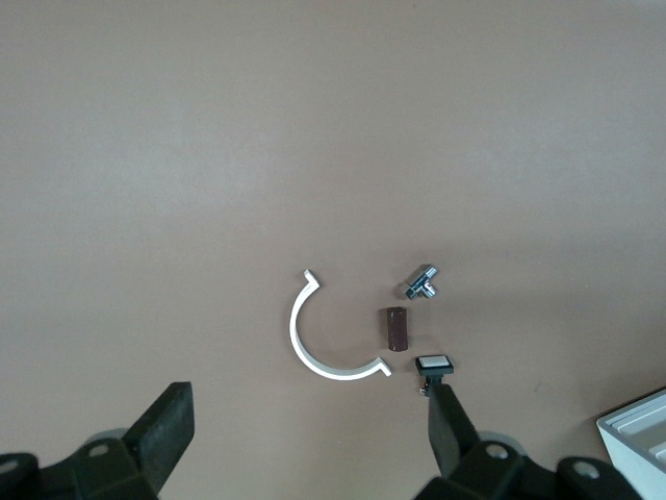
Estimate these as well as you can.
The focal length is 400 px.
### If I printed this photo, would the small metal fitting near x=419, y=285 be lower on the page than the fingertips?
No.

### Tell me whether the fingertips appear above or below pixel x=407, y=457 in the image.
Above.

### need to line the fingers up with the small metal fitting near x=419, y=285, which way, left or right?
Right.

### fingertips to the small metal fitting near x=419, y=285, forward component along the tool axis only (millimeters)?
427 millimeters.

